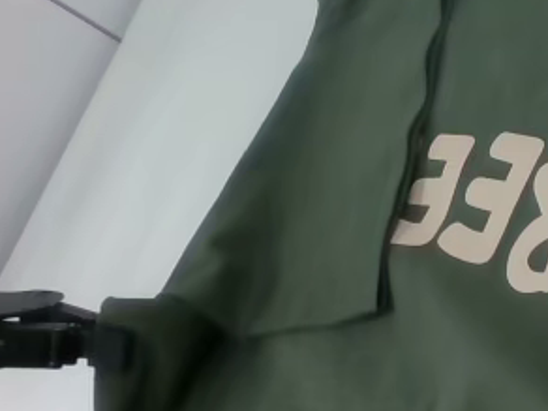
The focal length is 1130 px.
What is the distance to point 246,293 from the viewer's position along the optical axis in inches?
22.00

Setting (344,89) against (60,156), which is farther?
(60,156)

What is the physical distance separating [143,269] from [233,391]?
18.4 cm

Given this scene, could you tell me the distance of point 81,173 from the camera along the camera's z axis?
0.903 meters

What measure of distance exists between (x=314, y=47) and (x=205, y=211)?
0.375ft

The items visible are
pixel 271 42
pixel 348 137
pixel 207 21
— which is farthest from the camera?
pixel 207 21

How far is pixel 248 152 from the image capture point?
635mm

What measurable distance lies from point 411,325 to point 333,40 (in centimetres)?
22.7

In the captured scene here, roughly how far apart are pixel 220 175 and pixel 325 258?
0.557 ft

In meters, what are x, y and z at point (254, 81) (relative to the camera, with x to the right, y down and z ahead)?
(-0.012, -0.076, 0.694)

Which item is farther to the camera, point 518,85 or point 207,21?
point 207,21

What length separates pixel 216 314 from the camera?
55.6cm

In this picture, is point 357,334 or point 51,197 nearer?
point 357,334

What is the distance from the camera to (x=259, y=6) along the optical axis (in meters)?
0.751

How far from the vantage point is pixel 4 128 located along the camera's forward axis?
975mm

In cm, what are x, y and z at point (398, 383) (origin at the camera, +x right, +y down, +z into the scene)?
(4.7, 6.8, 43.2)

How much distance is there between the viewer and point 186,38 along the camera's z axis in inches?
33.29

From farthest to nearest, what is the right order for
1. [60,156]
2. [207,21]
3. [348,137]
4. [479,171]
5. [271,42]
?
[60,156]
[207,21]
[271,42]
[348,137]
[479,171]

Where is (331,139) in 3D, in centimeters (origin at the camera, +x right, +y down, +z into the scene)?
(2.8, -3.3, 56.7)

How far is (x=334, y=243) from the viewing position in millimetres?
517

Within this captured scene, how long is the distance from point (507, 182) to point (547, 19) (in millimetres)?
78

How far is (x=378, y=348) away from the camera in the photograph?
0.455 metres

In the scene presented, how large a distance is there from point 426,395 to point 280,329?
0.397 feet
